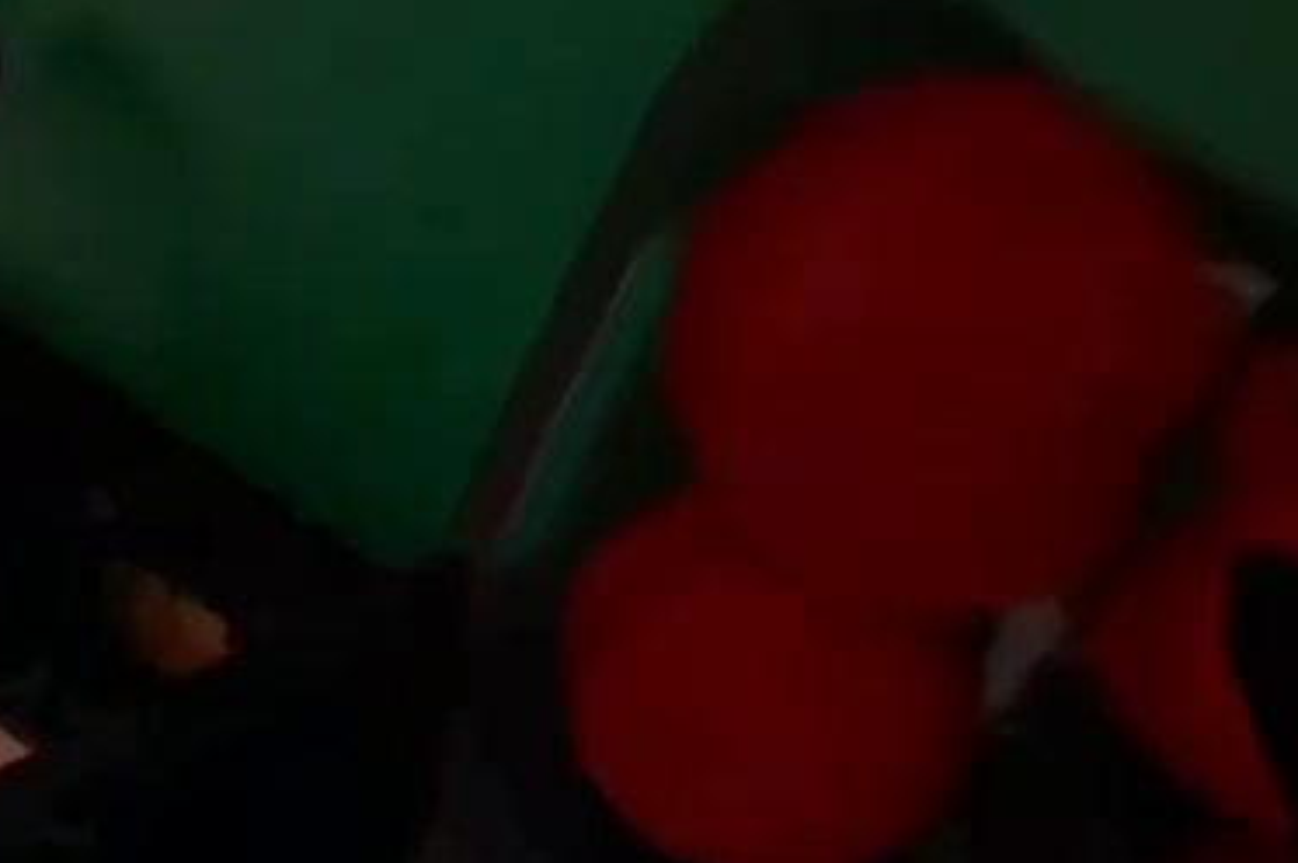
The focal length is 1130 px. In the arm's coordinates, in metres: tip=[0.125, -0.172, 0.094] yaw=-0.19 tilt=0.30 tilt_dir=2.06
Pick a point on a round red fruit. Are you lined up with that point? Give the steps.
Round red fruit: at (941, 335)
Spot straight below the gripper: (919, 434)
Gap right in the image ≈ 0.007 m
Gap up in the image ≈ 0.023 m
Image right, in the arm's axes = (cos(yaw), sin(yaw)) = (cos(-0.19), sin(-0.19)) = (0.982, -0.189)
Image up, in the arm's axes = (-sin(yaw), cos(yaw)) = (0.189, 0.982)
Move = gap right · image right + gap up · image up = 0.007 · (0.982, -0.189) + 0.023 · (0.189, 0.982) = (0.011, 0.021) m
Goal = tip + move = (0.125, -0.172) + (0.011, 0.021) = (0.136, -0.151) m
Distance to move = √(0.011² + 0.021²) = 0.024 m
Lined up (within 0.02 m)? 0.024 ≥ 0.02, so no
